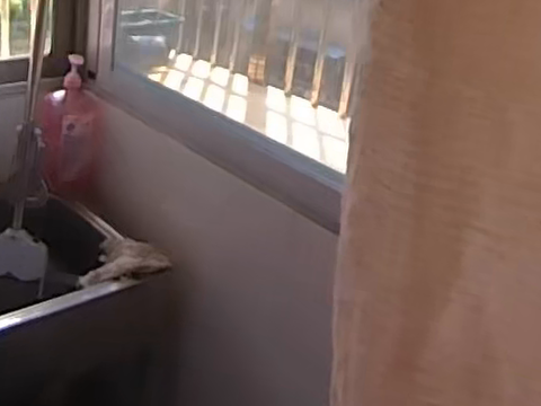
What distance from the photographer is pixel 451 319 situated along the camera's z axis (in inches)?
15.39

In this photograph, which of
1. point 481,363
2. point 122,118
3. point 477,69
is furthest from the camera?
point 122,118

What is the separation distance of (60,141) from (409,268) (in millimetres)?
1184

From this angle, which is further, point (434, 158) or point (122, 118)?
point (122, 118)

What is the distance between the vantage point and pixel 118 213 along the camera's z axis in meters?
1.58

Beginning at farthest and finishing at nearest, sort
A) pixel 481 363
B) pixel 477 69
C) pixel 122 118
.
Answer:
pixel 122 118
pixel 481 363
pixel 477 69

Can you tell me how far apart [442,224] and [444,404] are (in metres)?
0.09

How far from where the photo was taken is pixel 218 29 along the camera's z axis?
225.8 cm

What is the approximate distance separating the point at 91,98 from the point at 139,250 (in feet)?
1.22

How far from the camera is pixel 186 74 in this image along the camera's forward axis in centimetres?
208.3

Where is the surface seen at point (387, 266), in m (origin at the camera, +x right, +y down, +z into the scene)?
(0.053, 0.029, 0.371)

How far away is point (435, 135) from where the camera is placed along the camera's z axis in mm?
356

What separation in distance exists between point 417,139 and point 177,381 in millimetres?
1314

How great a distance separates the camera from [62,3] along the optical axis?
148.4 centimetres

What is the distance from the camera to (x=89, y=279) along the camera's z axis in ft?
4.16

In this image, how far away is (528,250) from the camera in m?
0.38

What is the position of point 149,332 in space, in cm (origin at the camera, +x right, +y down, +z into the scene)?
(-25.8, 27.0, 156.9)

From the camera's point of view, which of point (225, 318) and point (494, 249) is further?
point (225, 318)

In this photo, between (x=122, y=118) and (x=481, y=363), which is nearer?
(x=481, y=363)

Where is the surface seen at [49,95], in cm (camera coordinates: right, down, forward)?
(-45.3, -21.8, 144.3)

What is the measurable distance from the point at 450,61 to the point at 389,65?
0.096 ft

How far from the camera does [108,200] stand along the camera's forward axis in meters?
1.57

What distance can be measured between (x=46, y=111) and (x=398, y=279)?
1.19m
